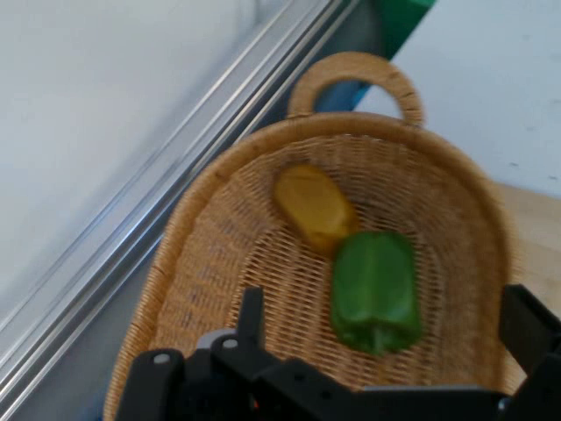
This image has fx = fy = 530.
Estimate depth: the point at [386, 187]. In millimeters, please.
467 millimeters, roughly.

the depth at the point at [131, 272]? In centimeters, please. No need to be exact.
The depth is 58 centimeters.

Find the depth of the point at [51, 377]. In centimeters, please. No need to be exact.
55 centimeters or so.

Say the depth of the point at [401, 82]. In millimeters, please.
About 397 millimeters.

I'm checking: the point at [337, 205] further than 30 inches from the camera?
no

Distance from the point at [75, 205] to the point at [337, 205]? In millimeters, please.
300 millimeters or so.

